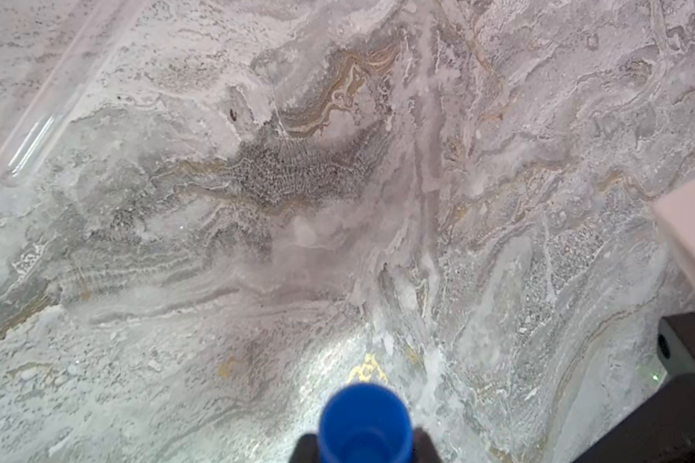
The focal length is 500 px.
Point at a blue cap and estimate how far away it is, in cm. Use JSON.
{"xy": [363, 418], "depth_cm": 8.7}
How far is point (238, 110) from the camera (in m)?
0.235
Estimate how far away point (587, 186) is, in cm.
35.0
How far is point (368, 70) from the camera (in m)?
0.269
